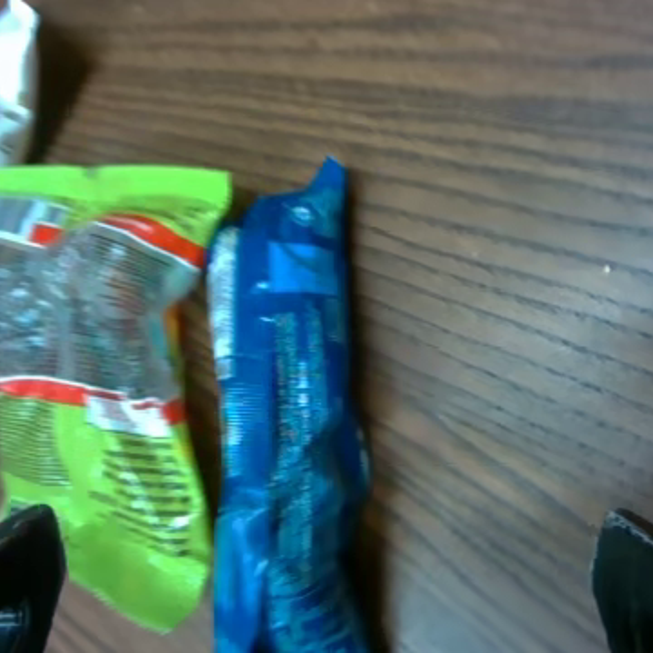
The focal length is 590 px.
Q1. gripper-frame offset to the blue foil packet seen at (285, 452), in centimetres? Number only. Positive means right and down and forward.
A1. -1.1, 3.2, 6.6

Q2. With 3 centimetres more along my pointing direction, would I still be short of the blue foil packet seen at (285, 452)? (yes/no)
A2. yes

